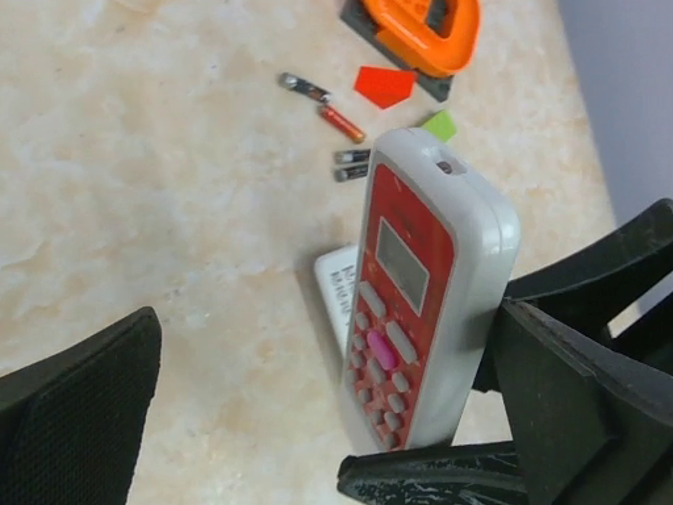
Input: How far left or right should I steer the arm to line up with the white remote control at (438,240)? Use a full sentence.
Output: The left/right displacement of the white remote control at (438,240) relative to the tool tip is 26 mm to the right.
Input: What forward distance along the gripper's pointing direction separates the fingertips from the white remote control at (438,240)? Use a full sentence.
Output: Counting only the direction the gripper points, the white remote control at (438,240) is ahead of the jaw tips by 11 mm.
